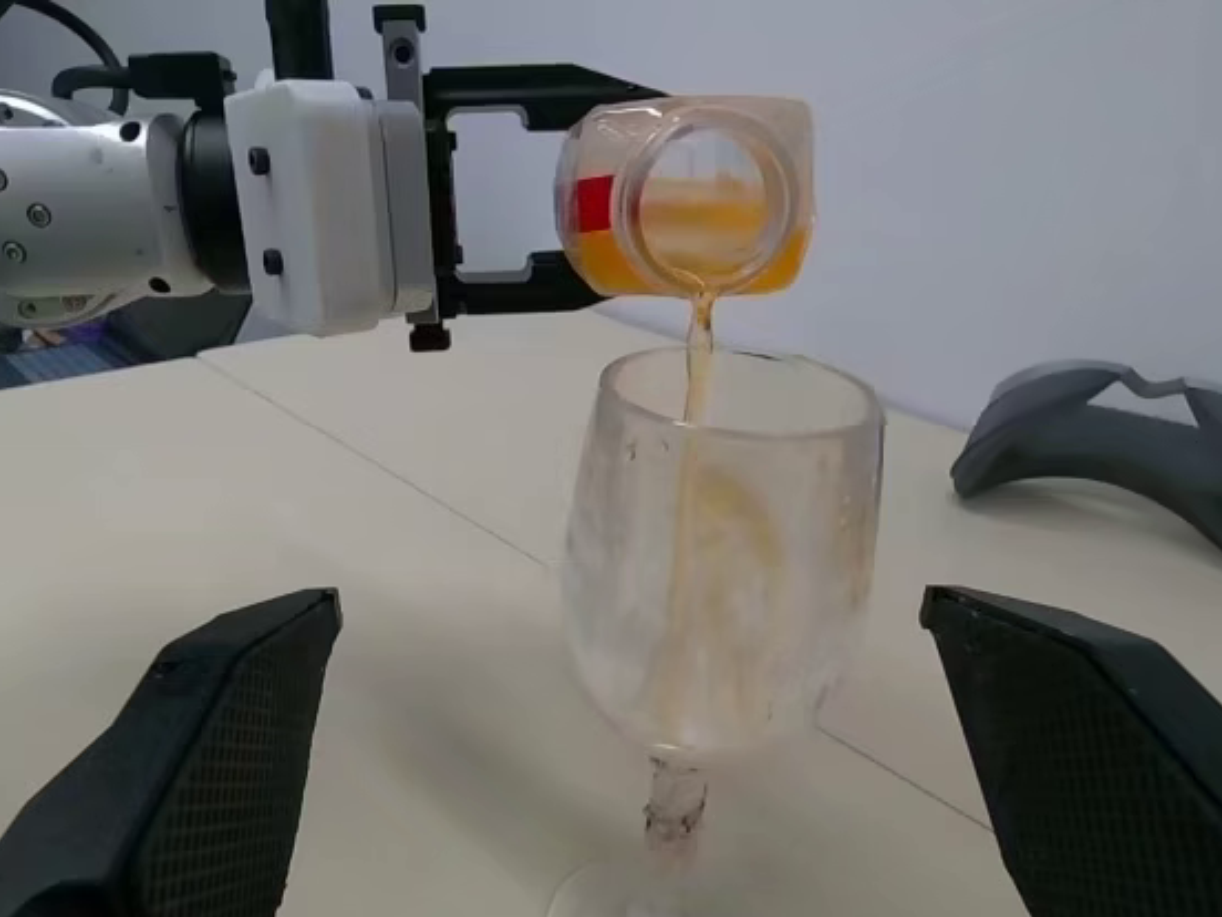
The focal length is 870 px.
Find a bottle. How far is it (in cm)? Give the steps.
Position in the image: (680, 189)
Edges: (556, 197), (811, 197)
Apparent size = 811 − 556 = 255 px
Real size ≈ 5.6 cm
Depth = focal length × real size ÷ apparent size = 870 × 5.6 ÷ 255 = 19.1 cm
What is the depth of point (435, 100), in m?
0.212
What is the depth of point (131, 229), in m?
0.225
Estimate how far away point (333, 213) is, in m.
0.195
